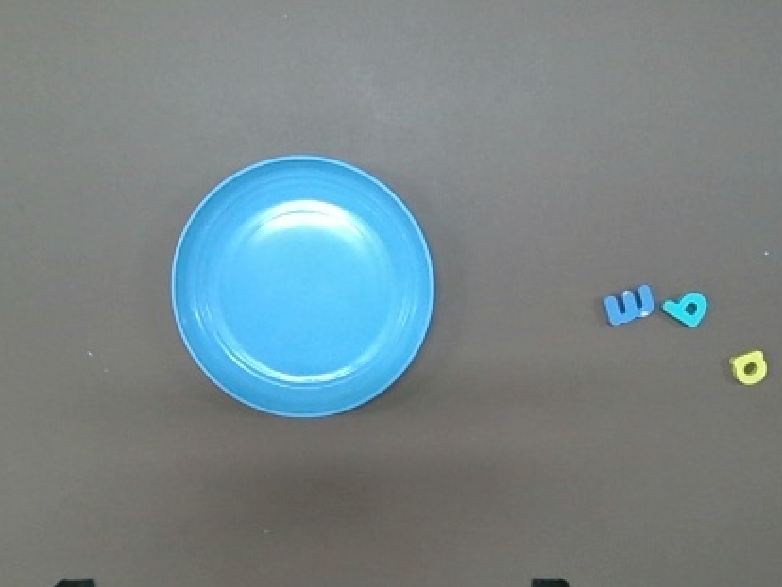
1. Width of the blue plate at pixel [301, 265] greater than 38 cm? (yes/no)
no
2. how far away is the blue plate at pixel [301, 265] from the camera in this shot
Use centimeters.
56.3 cm
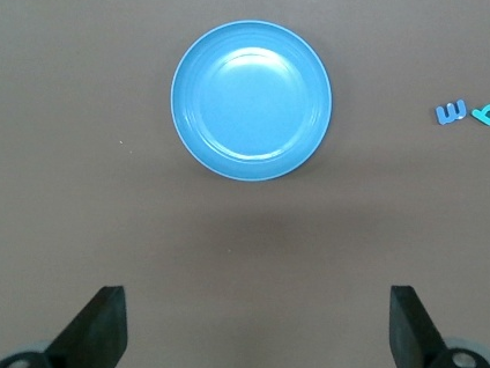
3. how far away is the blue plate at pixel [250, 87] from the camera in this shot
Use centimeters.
56.2 cm
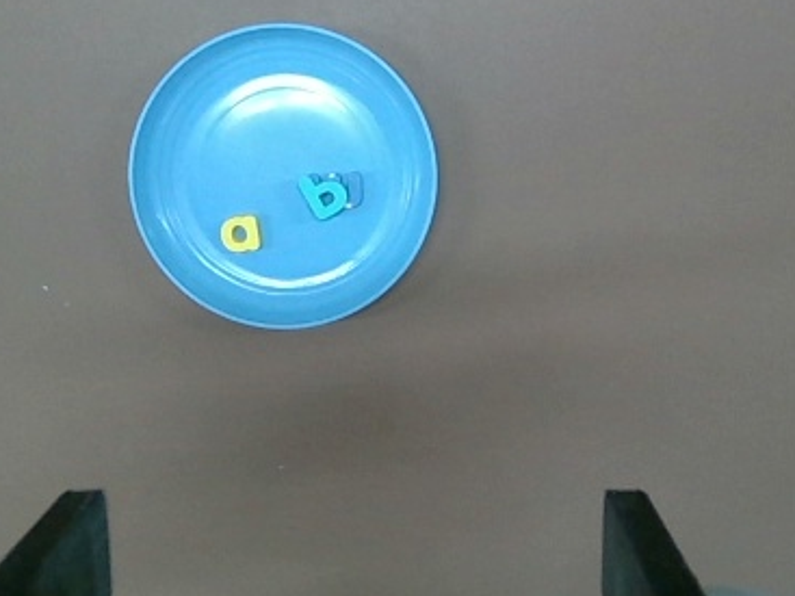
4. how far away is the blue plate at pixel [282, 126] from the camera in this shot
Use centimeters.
55.2 cm
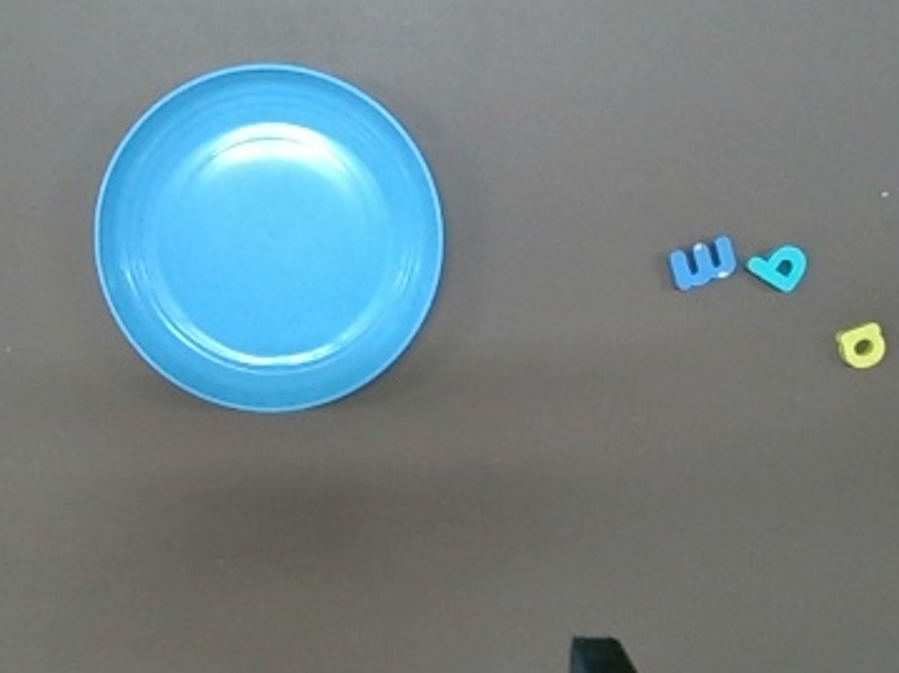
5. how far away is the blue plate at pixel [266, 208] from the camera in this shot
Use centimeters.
56.2 cm
